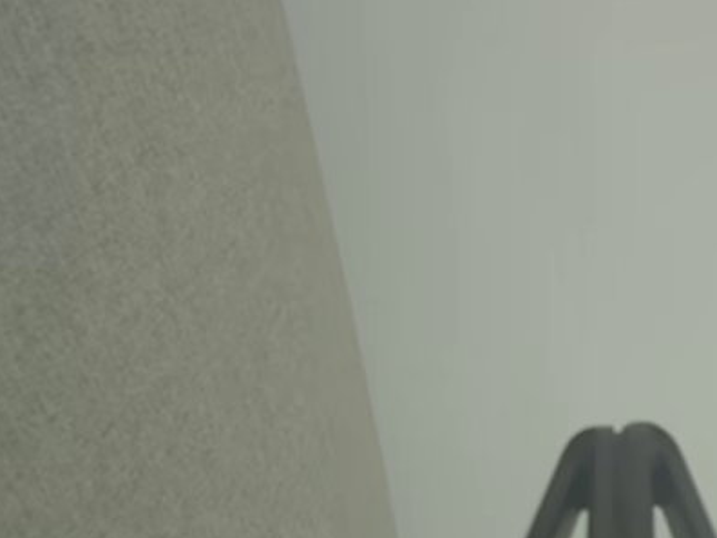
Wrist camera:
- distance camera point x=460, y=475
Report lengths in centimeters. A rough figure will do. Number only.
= 73
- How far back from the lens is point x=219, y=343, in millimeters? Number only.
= 307
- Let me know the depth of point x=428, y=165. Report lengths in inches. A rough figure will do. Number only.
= 24
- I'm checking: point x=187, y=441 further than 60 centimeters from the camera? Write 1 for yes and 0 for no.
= 0
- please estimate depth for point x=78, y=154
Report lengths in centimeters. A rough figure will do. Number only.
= 25
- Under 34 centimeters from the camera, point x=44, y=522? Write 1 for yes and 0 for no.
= 1
